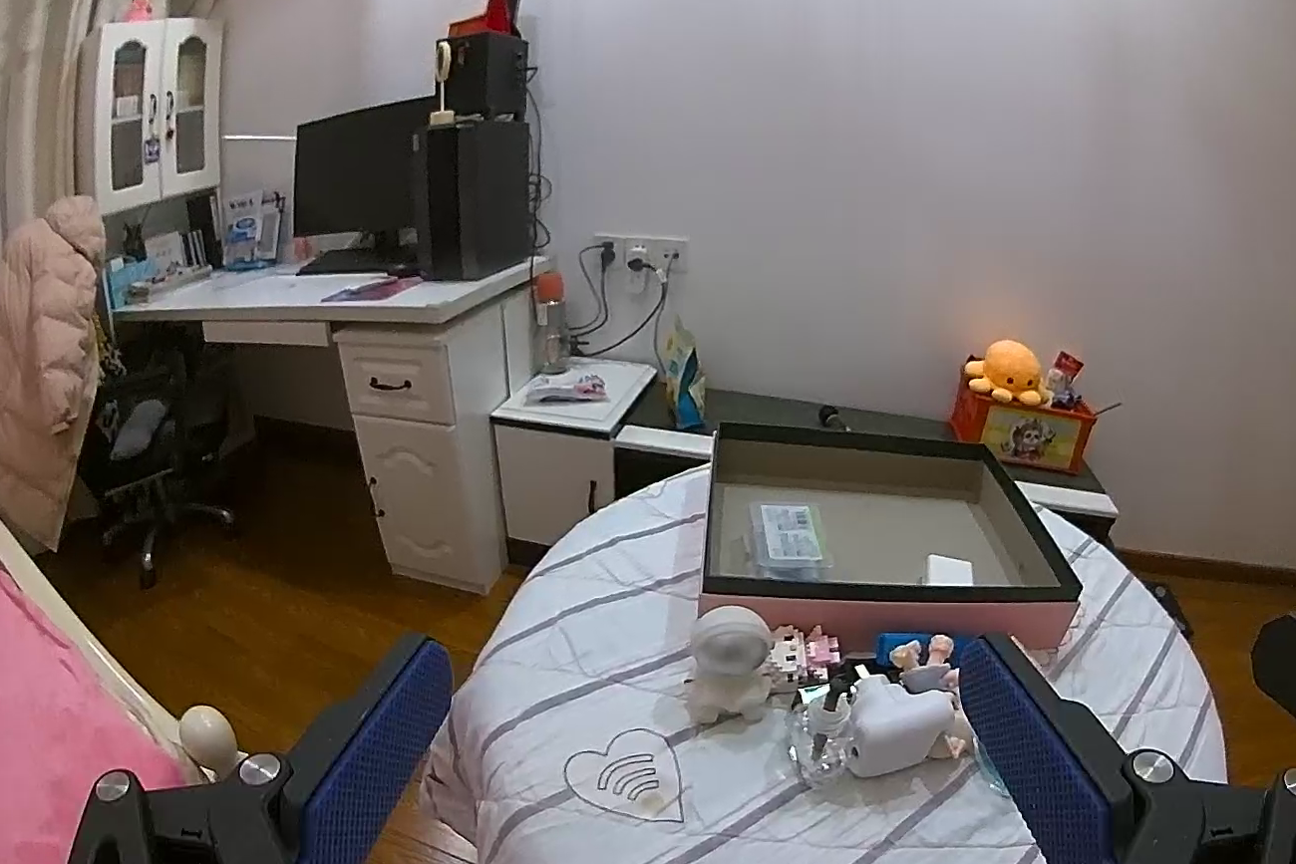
Comparing the monitor at (352, 160) with the white figurine at (734, 642), the object at greater depth is the monitor.
The direct distance between the dark-rimmed shallow box at (889, 502) and the white figurine at (734, 642) works out to 12 inches.
